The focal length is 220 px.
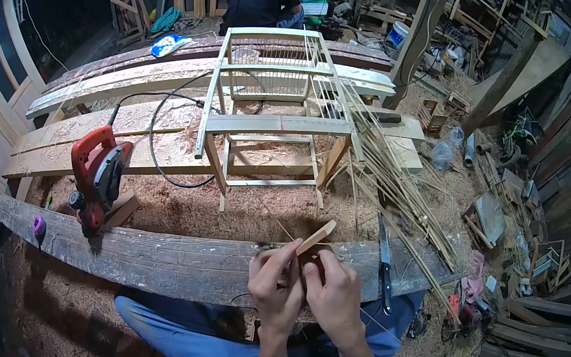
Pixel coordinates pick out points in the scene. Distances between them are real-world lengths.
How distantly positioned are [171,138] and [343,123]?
1.481ft

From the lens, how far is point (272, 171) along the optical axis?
3.150 ft

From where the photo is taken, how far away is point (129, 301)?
0.327 meters

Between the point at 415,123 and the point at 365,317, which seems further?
the point at 415,123

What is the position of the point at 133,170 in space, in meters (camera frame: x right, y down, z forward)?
(-0.403, -0.021, 0.482)

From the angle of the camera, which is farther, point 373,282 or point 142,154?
point 142,154

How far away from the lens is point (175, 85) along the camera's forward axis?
0.662 m

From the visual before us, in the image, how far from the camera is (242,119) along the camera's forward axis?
11.38 inches

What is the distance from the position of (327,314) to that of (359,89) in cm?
74.0

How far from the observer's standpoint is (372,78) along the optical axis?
73.4cm

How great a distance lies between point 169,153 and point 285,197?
0.549m

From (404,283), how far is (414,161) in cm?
35.7

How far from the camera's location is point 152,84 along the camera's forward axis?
652mm

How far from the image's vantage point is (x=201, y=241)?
402 mm

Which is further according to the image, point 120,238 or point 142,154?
point 142,154

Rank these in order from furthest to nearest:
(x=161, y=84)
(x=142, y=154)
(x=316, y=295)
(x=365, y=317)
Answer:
(x=161, y=84)
(x=142, y=154)
(x=365, y=317)
(x=316, y=295)

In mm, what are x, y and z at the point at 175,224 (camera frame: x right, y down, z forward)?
(-432, 181, 778)

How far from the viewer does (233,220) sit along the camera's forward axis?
83.9 centimetres

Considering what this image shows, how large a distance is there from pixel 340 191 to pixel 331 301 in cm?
85.1

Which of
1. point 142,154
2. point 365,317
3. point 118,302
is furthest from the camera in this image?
point 142,154

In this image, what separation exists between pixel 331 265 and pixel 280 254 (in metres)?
0.070

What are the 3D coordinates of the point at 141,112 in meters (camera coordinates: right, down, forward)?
(-0.447, -0.204, 0.557)

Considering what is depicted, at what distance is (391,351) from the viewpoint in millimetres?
362
